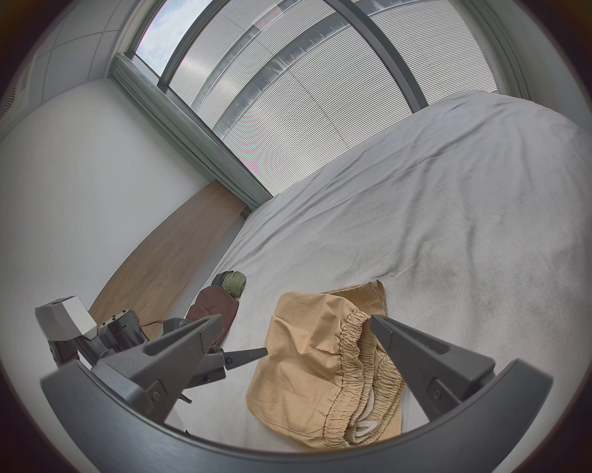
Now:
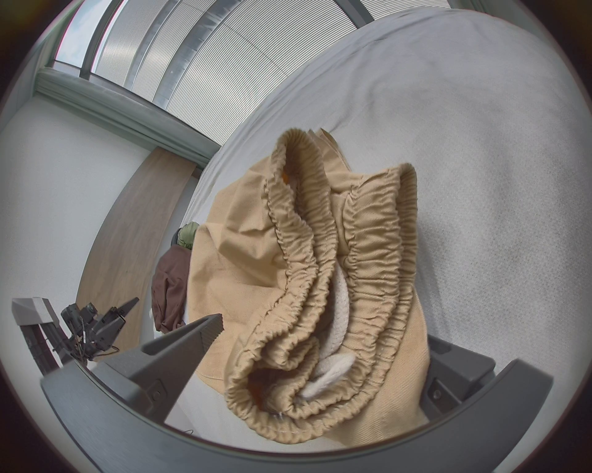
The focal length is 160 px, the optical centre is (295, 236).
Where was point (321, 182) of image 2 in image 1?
[372, 344]
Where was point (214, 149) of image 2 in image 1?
[265, 197]
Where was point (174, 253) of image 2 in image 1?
[217, 294]
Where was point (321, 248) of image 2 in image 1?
[366, 375]
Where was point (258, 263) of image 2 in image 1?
[325, 369]
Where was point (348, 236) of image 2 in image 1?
[378, 375]
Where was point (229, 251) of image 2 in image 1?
[307, 357]
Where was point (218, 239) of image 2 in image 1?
[301, 348]
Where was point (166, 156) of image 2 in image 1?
[221, 191]
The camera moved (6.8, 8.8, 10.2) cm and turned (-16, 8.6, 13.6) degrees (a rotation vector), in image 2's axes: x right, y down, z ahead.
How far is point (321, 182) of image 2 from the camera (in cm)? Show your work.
Same point in image 1: (372, 344)
Lens distortion: too large to triangulate
Estimated depth ≈ 8.8 cm
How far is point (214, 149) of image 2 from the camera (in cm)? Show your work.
Same point in image 1: (265, 197)
Lens distortion: too large to triangulate
Estimated depth ≈ 109.6 cm
